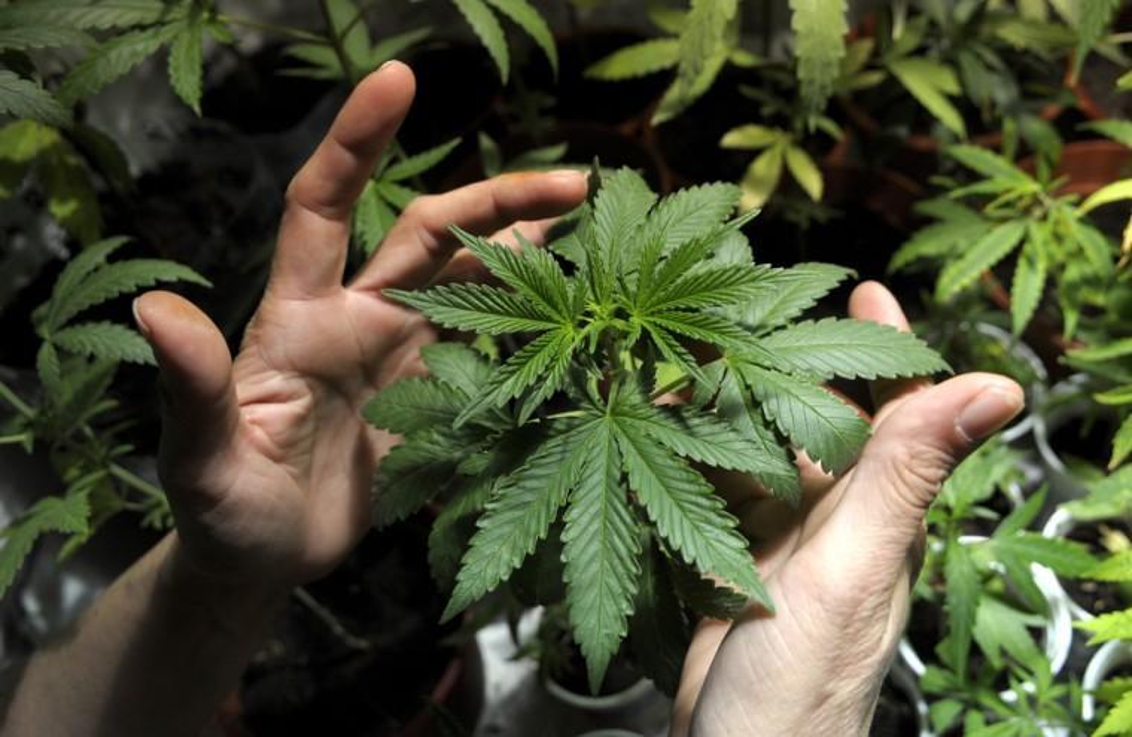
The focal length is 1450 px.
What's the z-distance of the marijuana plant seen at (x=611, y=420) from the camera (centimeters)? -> 45.3 centimeters
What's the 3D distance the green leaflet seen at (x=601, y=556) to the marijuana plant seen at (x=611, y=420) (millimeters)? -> 44 millimeters
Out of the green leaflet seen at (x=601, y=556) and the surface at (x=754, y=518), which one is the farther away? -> the surface at (x=754, y=518)
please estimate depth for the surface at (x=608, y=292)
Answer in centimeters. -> 46.2 centimeters
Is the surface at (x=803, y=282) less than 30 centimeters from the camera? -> nope
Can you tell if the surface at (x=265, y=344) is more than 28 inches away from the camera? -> nope
